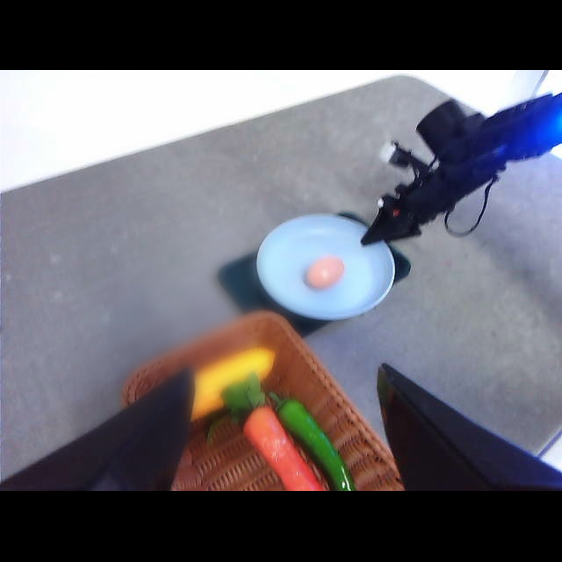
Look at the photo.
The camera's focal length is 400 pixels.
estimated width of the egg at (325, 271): 0.064 m
